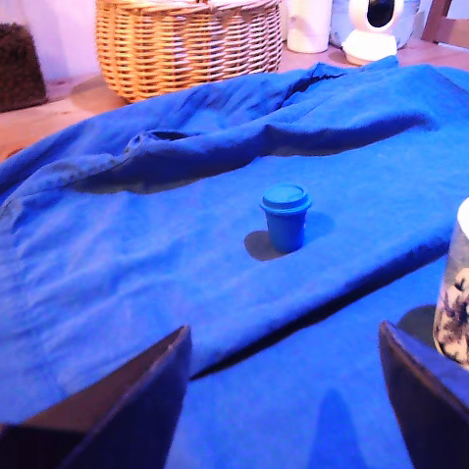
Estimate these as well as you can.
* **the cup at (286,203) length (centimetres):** 4.8
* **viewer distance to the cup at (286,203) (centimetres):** 29.4
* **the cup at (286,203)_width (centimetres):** 2.8
